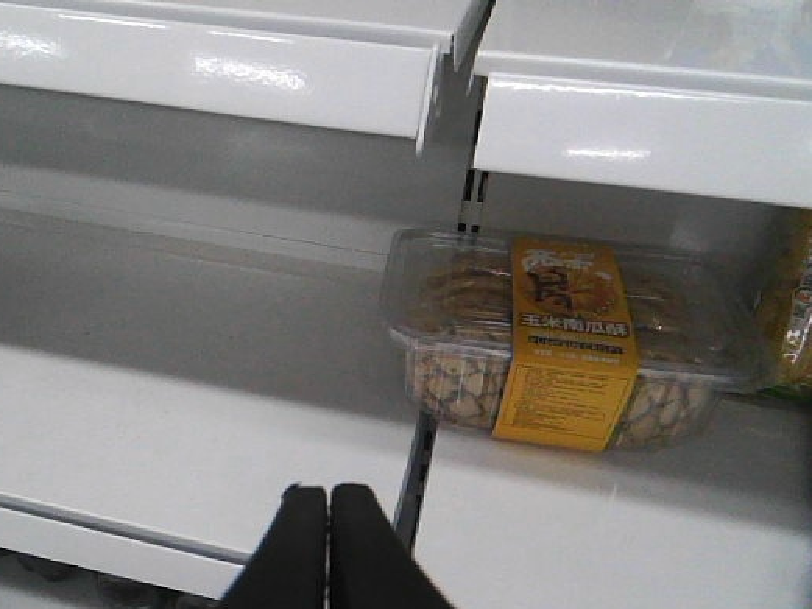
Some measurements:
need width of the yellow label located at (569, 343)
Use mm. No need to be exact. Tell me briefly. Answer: The physical width of the yellow label located at (569, 343) comes out to 72 mm.
